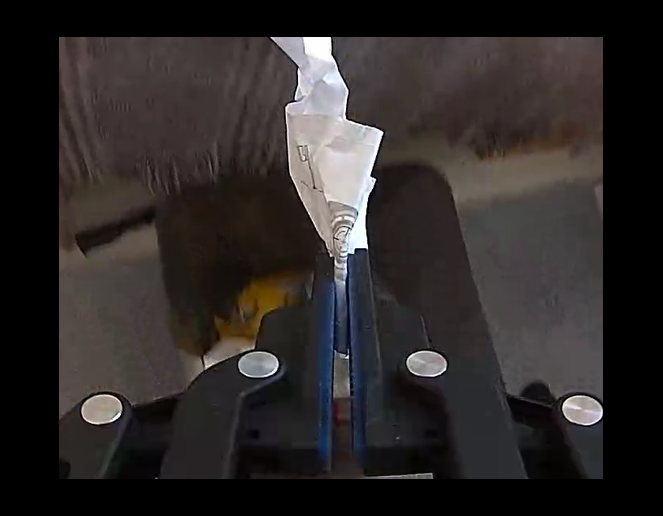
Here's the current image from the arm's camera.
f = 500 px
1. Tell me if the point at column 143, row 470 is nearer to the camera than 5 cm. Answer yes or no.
No
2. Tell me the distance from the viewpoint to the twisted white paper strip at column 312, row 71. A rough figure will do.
Maybe 12 cm.
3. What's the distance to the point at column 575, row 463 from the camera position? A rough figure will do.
I'd say 6 cm.
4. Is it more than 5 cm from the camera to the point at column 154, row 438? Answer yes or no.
Yes
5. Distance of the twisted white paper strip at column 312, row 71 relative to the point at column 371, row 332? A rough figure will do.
Roughly 7 cm.
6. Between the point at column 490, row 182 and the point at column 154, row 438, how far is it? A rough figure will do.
Straight line: 56 cm.
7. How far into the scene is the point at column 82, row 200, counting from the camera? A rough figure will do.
Close to 45 cm.
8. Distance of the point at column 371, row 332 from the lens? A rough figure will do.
9 cm, roughly.
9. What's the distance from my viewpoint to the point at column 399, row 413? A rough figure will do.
I'd say 8 cm.
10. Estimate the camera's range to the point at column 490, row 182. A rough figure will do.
Roughly 57 cm.
